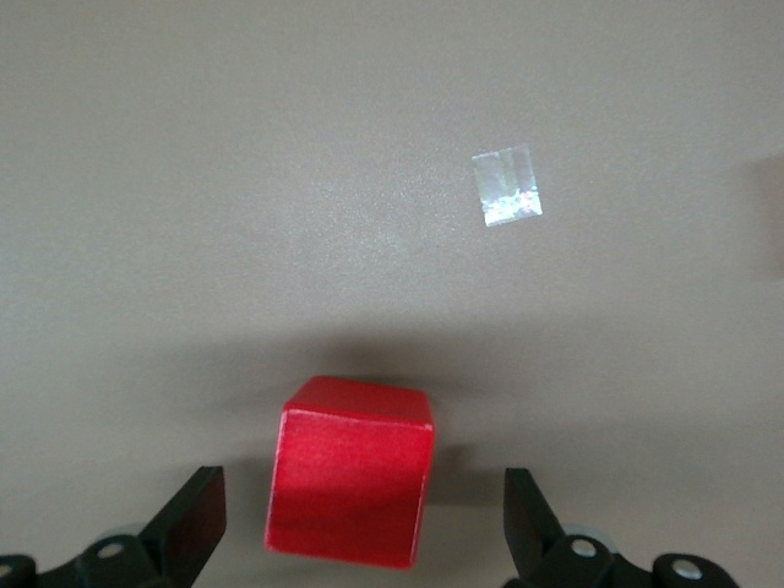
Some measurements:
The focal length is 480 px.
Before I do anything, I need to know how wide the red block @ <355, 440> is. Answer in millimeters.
I'd estimate 49 mm.

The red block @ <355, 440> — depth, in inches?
It's roughly 6.0 in from the lens.

